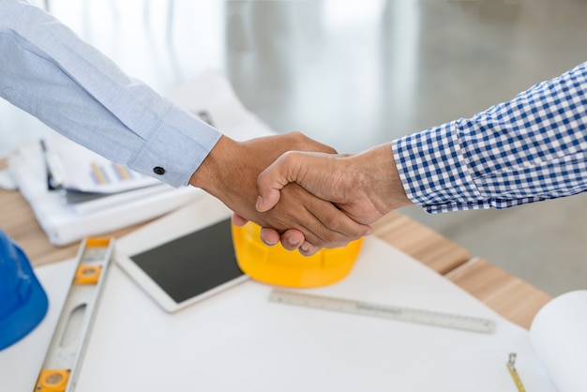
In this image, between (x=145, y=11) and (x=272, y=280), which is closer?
(x=272, y=280)

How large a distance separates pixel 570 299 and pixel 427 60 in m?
2.66

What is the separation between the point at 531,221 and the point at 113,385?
1778 mm

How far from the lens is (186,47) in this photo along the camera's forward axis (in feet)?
12.0

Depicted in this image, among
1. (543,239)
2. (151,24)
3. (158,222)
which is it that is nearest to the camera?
(158,222)

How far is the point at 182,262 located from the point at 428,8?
3260mm

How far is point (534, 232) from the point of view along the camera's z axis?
7.86ft

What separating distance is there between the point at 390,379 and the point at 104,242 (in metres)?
0.61

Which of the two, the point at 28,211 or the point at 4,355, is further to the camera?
the point at 28,211

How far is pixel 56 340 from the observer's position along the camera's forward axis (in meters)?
1.14

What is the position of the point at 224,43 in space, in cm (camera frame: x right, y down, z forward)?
(-36, -80, 371)

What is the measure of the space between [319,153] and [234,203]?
0.18 meters

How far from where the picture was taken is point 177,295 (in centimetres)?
124

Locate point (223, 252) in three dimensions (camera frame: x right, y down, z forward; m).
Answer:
(-0.13, 0.11, 1.35)

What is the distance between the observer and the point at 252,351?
1.12 metres

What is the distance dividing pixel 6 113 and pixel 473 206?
2.58m

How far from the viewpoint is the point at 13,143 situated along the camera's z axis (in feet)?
9.40

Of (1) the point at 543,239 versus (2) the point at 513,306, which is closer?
(2) the point at 513,306

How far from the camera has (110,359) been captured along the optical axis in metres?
1.11

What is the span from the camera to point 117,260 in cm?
133

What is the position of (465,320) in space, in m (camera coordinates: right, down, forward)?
(0.28, 0.21, 1.16)

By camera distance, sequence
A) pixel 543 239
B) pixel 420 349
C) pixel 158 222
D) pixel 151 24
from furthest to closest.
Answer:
pixel 151 24, pixel 543 239, pixel 158 222, pixel 420 349

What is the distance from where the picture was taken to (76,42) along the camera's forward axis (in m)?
1.16
